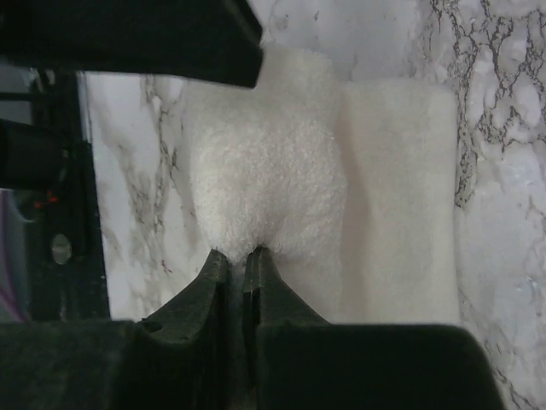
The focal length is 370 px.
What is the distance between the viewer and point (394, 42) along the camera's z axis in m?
0.22

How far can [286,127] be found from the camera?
14.0 cm

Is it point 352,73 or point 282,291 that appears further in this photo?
point 352,73

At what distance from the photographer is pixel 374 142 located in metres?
0.21

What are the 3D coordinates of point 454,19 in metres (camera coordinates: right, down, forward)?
(0.099, -0.102, 0.206)

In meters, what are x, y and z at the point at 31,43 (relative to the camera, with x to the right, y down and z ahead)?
(-0.065, -0.043, 0.096)

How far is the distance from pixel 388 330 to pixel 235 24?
100 mm

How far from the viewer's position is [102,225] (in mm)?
340

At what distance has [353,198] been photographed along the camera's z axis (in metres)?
0.21

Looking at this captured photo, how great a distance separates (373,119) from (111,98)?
25.2cm

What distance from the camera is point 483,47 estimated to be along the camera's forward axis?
19.8 cm

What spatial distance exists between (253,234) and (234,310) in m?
0.04

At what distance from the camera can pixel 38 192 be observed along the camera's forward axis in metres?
0.37

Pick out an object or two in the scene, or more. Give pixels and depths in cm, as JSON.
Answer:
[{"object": "fluffy hump", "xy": [267, 163], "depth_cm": 13.5}]

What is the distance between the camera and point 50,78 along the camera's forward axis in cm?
37.9

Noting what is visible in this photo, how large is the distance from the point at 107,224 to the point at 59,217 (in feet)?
0.22

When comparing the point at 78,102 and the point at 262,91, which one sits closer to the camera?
the point at 262,91

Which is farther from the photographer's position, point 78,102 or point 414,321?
point 78,102
